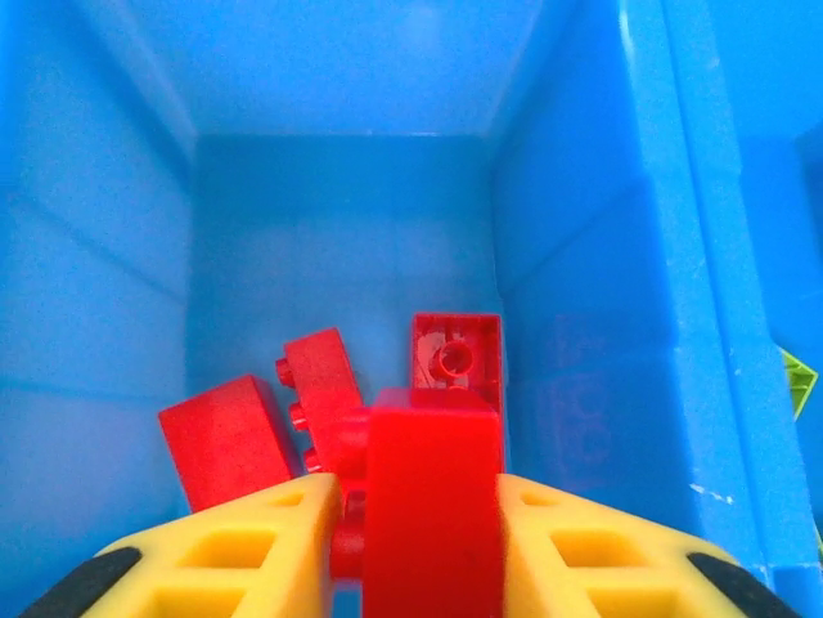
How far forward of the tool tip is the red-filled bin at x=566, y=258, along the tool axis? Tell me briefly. 2.8 inches along the approach axis.
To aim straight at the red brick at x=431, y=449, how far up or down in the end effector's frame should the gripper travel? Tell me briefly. Approximately 0.9 inches up.
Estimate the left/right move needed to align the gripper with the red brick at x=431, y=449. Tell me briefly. 0.1 inches to the right, roughly.
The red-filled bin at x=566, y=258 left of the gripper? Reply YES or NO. NO
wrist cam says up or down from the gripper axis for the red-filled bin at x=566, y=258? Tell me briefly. Head up to aim at the red-filled bin at x=566, y=258.
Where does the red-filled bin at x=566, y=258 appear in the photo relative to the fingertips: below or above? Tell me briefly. In the photo, the red-filled bin at x=566, y=258 is above the fingertips.
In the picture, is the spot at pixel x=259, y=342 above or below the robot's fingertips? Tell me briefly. In the picture, the spot at pixel x=259, y=342 is above the robot's fingertips.
